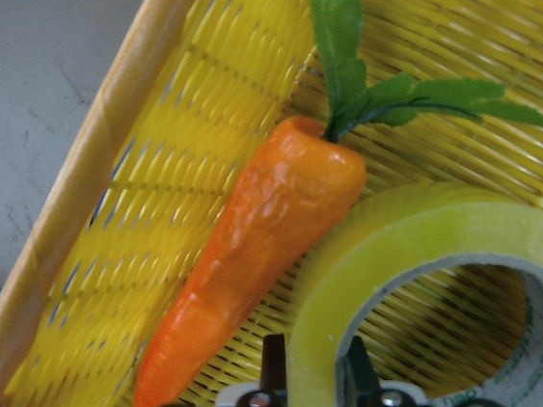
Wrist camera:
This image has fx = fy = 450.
Query: Which is closer to where the photo was taken from, the spot at pixel (13, 32) or the spot at pixel (307, 174)?
Result: Weighing the spot at pixel (13, 32) against the spot at pixel (307, 174) for camera distance, the nearer is the spot at pixel (307, 174).
Query: How far is the spot at pixel (23, 310) from where the picture was taken?
Result: The scene depth at the spot at pixel (23, 310) is 13.1 centimetres.
Query: What's the distance to the spot at pixel (183, 335) from the camera position?
Result: The camera sees the spot at pixel (183, 335) at a depth of 16.7 centimetres.
Query: what depth is the spot at pixel (126, 275) at
Result: The scene depth at the spot at pixel (126, 275) is 15.9 centimetres.
